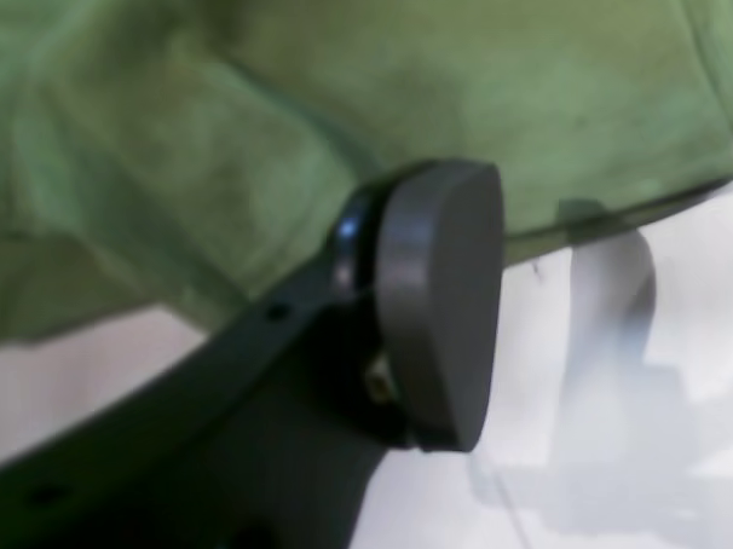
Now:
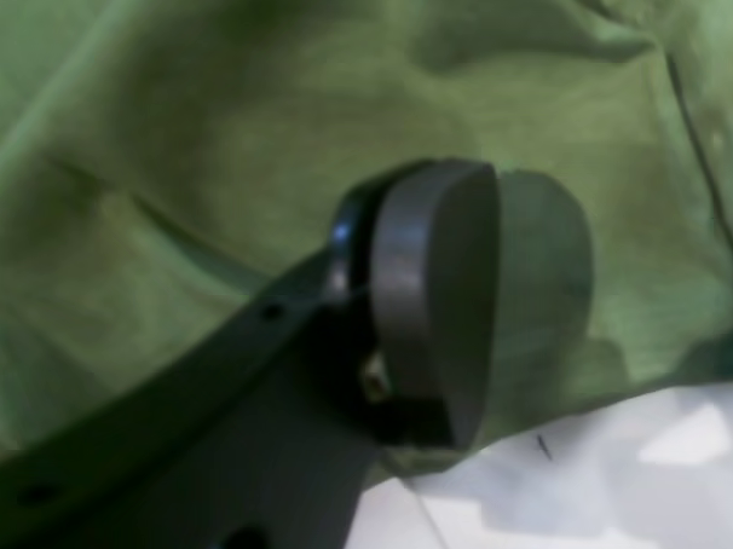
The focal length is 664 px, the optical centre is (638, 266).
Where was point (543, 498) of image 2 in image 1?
[544, 331]
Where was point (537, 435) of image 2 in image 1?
[541, 268]
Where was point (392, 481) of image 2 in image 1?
hidden
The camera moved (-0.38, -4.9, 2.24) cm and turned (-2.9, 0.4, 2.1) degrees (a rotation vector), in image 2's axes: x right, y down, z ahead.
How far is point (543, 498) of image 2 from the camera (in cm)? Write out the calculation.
In image 1: (544, 331)
Lens distortion: small
Corrected for the turn = (544, 331) rotated by (2.9, -0.4, -2.1) degrees = (541, 301)
Parallax in y = 301 − 498 = -197 px
Pixels from centre = 301 − 266 = 35 px
Depth = (focal length × move down − pixels from centre × move ahead) ÷ parallax = (664 × (-4.9) − 35 × 2.24) ÷ (-197) = (-3253.6 − 78.4) ÷ (-197) = -3332 ÷ (-197) = 16.9 cm
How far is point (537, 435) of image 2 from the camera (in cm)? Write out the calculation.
In image 1: (541, 268)
Lens distortion: small
Corrected for the turn = (541, 268) rotated by (2.9, -0.4, -2.1) degrees = (536, 238)
Parallax in y = 238 − 435 = -197 px
Pixels from centre = 238 − 266 = -28 px
Depth = (focal length × move down − pixels from centre × move ahead) ÷ parallax = (664 × (-4.9) − (-28) × 2.24) ÷ (-197) = (-3253.6 − (-62.72)) ÷ (-197) = -3190.88 ÷ (-197) = 16.2 cm
